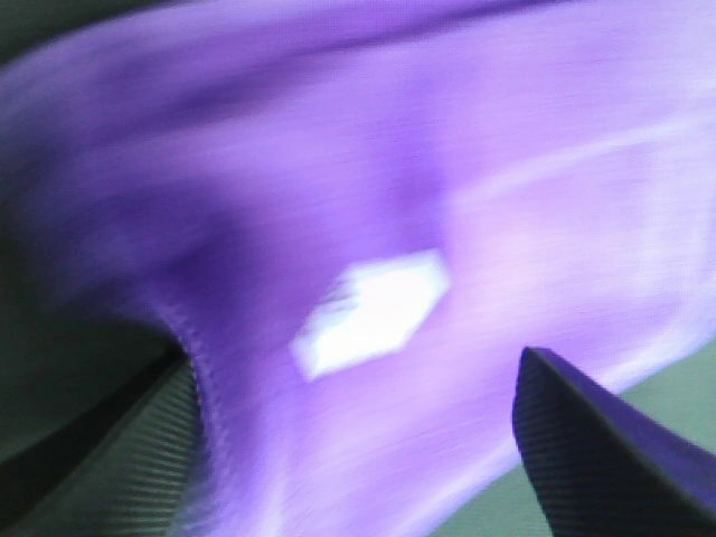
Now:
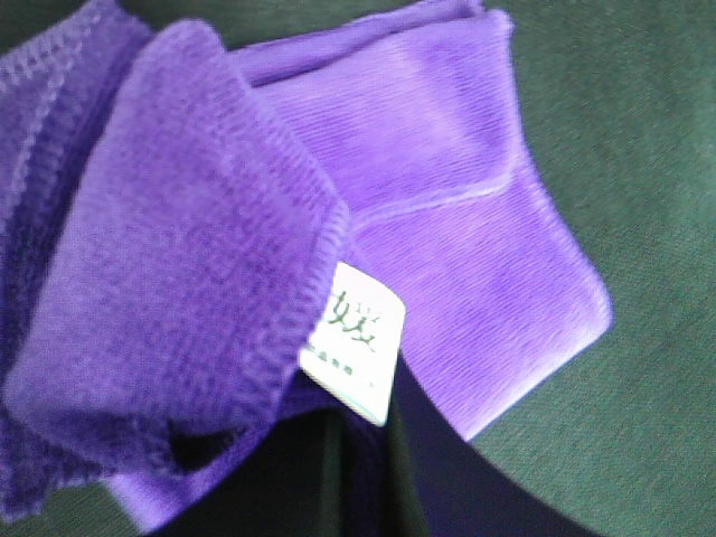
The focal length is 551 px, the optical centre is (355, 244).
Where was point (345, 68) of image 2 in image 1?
out of view
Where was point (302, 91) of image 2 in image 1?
out of view
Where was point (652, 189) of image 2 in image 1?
out of view
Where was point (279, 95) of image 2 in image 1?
out of view
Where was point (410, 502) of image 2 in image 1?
on the gripper
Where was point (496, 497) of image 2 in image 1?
on the gripper
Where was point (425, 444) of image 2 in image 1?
on the gripper
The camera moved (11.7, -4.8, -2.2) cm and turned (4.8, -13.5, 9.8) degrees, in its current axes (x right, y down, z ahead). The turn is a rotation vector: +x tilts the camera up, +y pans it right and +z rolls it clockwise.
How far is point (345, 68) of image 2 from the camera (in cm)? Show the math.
In image 1: out of view, so can't triangulate
Depth by eye ≈ 16.9 cm
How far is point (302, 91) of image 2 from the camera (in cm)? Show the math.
In image 1: out of view, so can't triangulate
Depth by eye ≈ 16.3 cm
